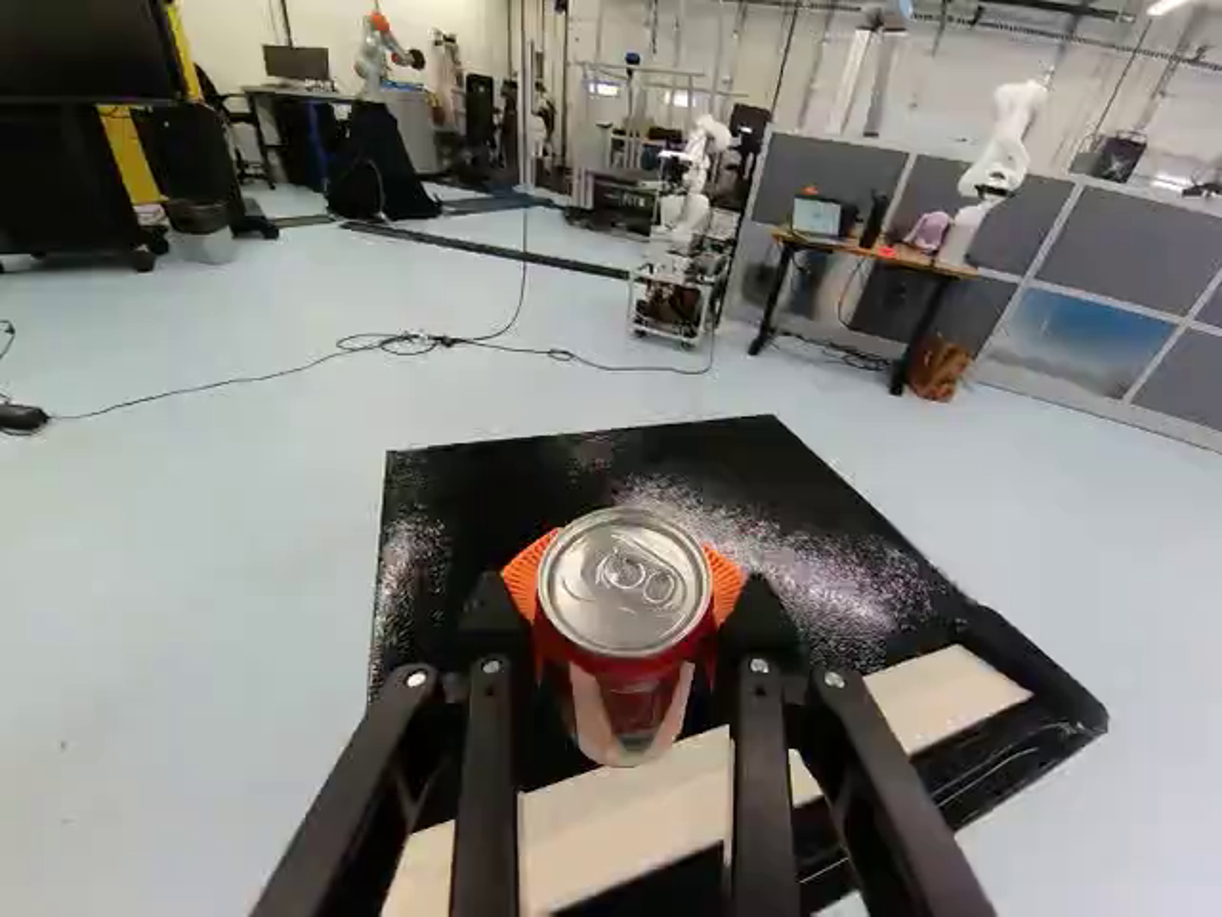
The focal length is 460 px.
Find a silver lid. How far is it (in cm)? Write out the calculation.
Location: (621, 553)
Endpoints: (537, 582), (711, 582)
Span in the image = 711 - 537 = 174 px
Actual span ~ 6.0 cm
Distance = focal length * actual span / span in the image = 460 * 6.0 / 174 = 15.9 cm
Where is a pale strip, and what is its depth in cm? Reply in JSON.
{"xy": [604, 826], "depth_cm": 24.2}
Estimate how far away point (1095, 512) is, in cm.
203.7
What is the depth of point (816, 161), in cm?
279.4
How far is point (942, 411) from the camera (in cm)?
271.9
